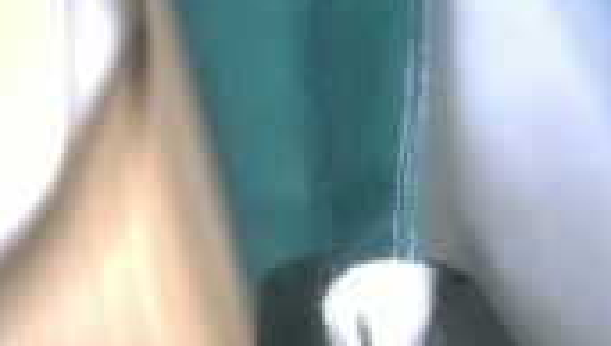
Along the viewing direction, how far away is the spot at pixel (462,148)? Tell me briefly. Its depth is about 15.8 centimetres.
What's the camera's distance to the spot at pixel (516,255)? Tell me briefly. 15.6 centimetres, roughly.
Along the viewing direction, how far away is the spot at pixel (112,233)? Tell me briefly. Close to 16.2 centimetres.
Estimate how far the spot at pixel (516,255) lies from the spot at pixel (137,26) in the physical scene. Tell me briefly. It's about 9.7 centimetres.
